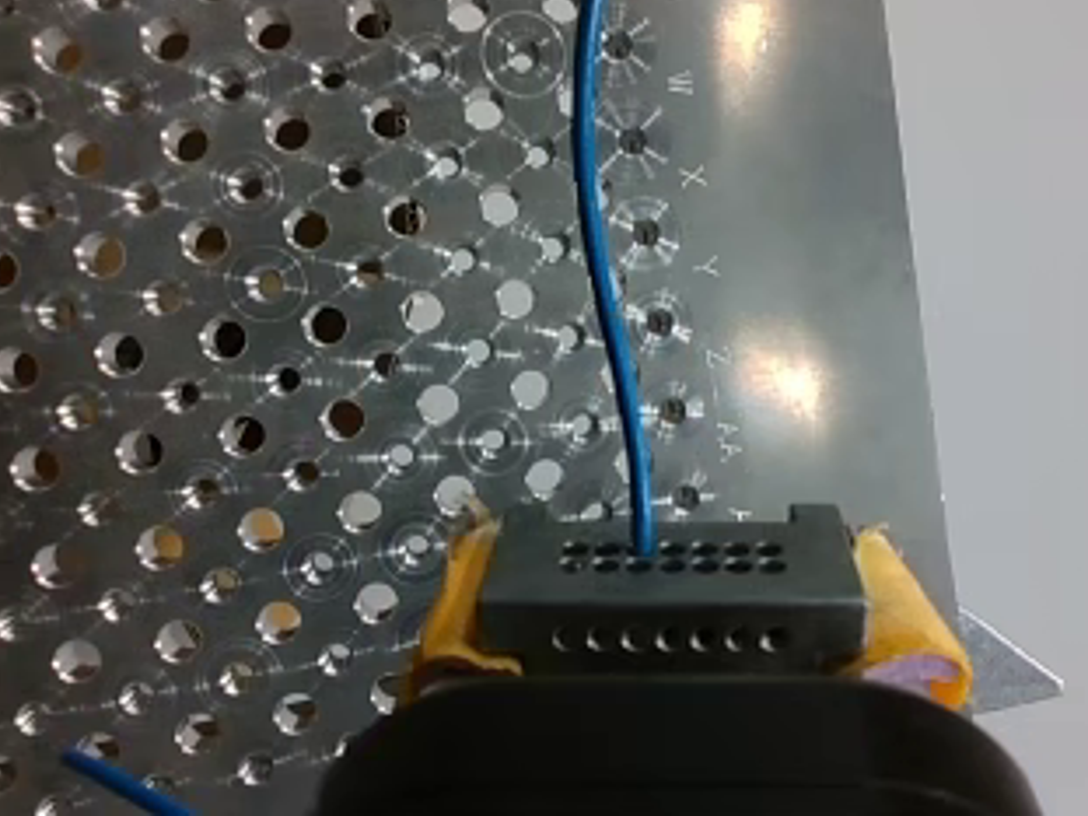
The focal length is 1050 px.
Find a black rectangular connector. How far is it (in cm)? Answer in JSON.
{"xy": [746, 604], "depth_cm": 10.5}
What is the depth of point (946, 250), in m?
0.257
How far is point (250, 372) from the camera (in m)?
0.217
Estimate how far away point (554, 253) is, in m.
0.228
